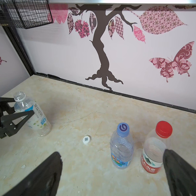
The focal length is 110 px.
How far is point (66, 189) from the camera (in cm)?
34.4
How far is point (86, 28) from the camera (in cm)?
54.1
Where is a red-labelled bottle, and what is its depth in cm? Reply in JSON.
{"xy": [153, 159], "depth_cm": 28.2}
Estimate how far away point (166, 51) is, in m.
0.470
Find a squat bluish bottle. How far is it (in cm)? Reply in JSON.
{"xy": [122, 152], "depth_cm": 29.5}
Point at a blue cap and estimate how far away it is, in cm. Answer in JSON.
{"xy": [123, 127], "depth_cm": 27.3}
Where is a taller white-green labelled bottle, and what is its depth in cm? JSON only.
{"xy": [34, 115], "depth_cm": 39.2}
